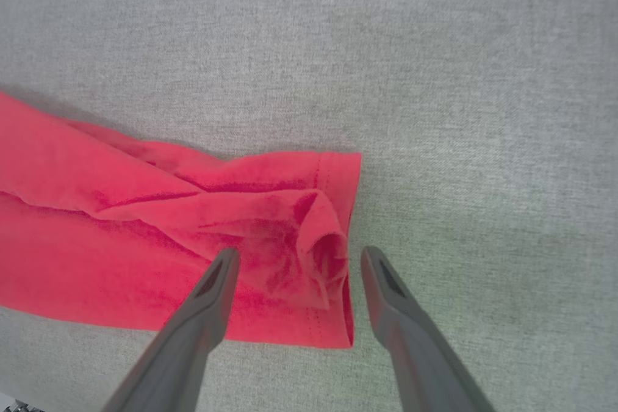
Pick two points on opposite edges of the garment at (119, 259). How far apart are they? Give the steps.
Real size ≈ 10.7 cm
Endpoints: (108, 326), (141, 141)
Size in the image = sqrt((141 - 108)^2 + (326 - 141)^2) = 188 px
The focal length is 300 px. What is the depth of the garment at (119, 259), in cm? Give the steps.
Distance from the camera = focal length * real size / size in the image = 300 * 10.7 / 188 = 17.1 cm
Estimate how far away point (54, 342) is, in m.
0.203
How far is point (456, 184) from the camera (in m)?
0.134
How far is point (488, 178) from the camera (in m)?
0.132
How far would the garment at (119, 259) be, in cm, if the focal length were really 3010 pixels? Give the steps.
Distance from the camera = focal length * real size / size in the image = 3010 * 10.7 / 188 = 171.3 cm
